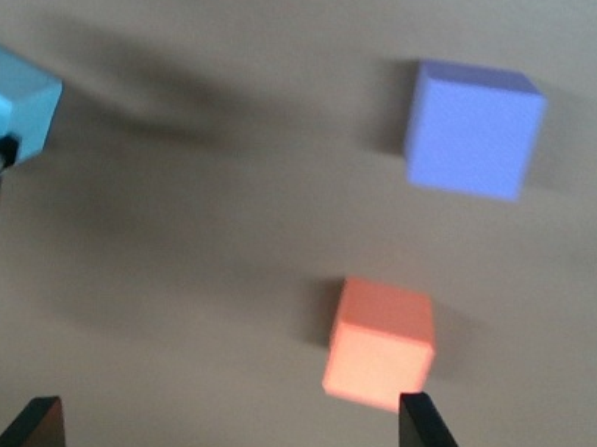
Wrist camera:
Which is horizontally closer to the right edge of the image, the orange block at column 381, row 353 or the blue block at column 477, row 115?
the blue block
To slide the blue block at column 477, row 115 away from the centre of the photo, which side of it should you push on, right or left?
left
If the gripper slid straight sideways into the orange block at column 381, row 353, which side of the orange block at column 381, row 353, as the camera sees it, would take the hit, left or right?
left
